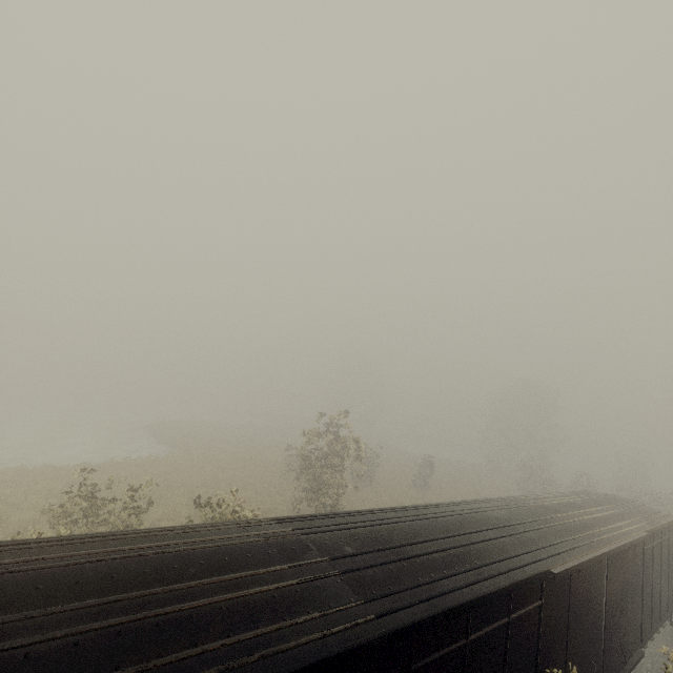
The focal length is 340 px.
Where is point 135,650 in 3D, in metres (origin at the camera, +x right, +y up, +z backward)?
(-1.87, -2.91, -3.12)

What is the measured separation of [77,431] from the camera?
34375mm

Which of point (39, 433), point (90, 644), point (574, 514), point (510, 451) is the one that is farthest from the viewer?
point (510, 451)

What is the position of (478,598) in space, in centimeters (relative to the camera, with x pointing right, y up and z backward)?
(225, -415, -532)

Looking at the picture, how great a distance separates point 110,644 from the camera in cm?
311

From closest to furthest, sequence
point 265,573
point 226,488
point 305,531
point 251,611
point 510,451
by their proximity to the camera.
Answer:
1. point 251,611
2. point 265,573
3. point 305,531
4. point 226,488
5. point 510,451

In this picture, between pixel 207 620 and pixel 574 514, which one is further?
pixel 574 514

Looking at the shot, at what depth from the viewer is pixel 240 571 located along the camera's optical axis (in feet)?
14.7

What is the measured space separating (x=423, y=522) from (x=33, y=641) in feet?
22.2

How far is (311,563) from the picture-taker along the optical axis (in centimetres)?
499

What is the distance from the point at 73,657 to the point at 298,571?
259cm

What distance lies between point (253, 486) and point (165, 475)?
6683 millimetres

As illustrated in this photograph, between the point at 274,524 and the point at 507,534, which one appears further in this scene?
the point at 507,534

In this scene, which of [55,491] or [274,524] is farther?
[55,491]

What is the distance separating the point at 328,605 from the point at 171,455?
1173 inches

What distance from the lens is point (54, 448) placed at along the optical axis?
2783 cm

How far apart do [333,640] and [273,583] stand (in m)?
1.01

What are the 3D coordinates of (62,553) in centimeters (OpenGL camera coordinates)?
(-343, -272, -421)

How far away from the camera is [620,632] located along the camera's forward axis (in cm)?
960

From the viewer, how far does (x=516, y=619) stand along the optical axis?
6125 mm
